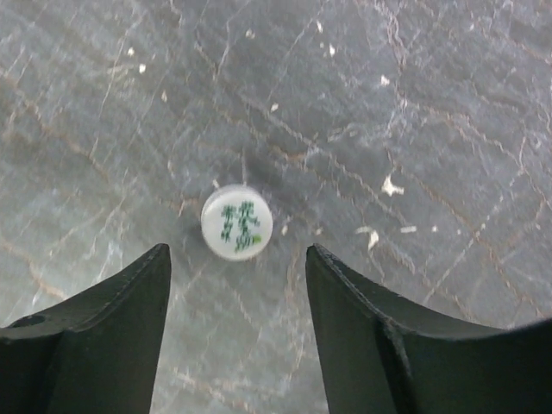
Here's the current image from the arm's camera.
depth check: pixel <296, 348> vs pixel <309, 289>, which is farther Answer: pixel <296, 348>
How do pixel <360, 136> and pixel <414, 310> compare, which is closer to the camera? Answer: pixel <414, 310>
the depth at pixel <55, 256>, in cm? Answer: 15.1
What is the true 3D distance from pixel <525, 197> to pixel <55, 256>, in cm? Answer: 21.7
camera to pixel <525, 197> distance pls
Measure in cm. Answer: 18.7
